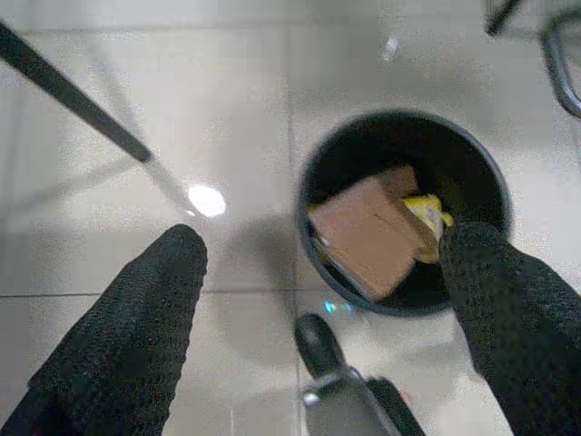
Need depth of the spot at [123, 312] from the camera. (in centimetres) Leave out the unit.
6.5
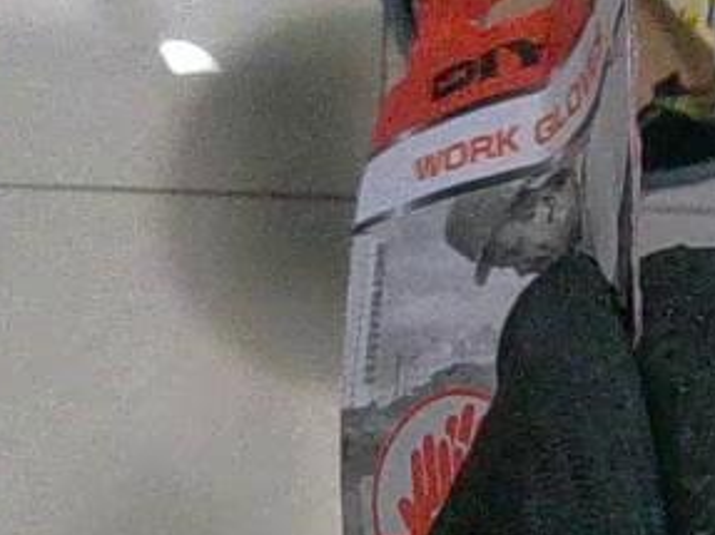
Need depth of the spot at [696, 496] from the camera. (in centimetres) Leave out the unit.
6.2
